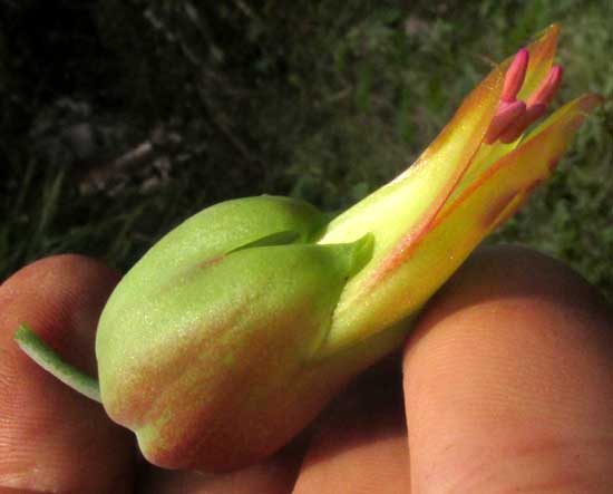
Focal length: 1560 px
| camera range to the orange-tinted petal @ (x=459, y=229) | 12.9 cm |
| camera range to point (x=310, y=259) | 13.1 cm |
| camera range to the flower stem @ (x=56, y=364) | 14.4 cm |
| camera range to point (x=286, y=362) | 13.2 cm |
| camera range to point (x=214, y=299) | 13.0 cm |
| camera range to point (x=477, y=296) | 13.6 cm |
